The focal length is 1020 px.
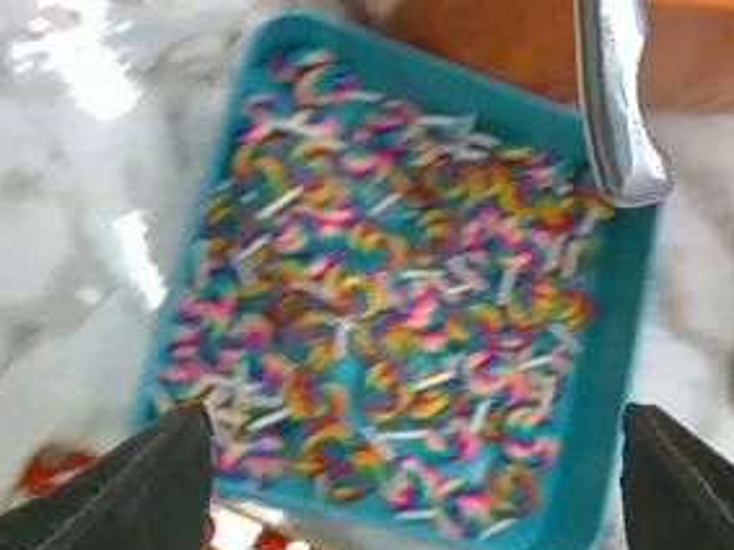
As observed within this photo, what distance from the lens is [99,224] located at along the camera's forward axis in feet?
1.381

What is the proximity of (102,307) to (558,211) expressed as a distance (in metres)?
0.200

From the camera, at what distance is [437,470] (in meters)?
0.428

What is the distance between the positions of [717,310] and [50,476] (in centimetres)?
31.1

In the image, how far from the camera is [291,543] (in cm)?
40.5

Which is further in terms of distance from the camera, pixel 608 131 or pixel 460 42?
pixel 460 42

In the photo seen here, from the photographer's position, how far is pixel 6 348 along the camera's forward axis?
403 millimetres

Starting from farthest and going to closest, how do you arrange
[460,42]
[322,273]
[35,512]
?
1. [322,273]
2. [460,42]
3. [35,512]

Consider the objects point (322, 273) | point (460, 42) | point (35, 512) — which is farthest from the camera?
point (322, 273)

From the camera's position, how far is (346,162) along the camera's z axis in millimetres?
436

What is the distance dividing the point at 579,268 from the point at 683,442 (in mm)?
343

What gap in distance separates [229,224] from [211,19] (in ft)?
0.310

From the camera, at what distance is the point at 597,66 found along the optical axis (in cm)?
17.2

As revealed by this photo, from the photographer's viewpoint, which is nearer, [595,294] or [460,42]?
[460,42]

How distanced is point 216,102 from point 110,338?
0.109 metres

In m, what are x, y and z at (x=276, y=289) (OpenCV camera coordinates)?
(-0.036, 0.006, 0.417)

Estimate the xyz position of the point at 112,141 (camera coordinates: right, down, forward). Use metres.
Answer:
(-0.103, -0.054, 0.428)

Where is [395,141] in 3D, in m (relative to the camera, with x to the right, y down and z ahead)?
(0.013, -0.057, 0.442)

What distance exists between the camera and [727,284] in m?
0.491

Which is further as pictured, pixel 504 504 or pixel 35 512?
pixel 504 504

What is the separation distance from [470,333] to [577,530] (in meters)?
0.093

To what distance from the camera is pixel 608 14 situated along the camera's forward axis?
0.549ft

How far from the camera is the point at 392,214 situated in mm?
448
